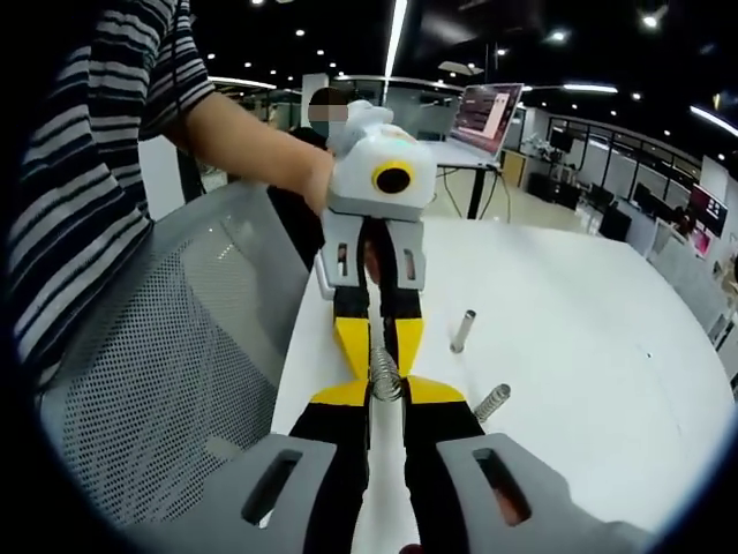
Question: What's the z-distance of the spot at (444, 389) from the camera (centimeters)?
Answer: About 9.3 centimeters.

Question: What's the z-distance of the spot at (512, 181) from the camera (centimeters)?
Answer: About 425.8 centimeters.

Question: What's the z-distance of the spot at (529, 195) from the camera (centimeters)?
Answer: About 411.2 centimeters.

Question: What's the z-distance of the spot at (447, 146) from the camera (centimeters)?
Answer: About 71.2 centimeters.

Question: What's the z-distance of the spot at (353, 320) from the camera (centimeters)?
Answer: About 15.7 centimeters.

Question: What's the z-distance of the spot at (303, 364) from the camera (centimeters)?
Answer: About 24.3 centimeters.

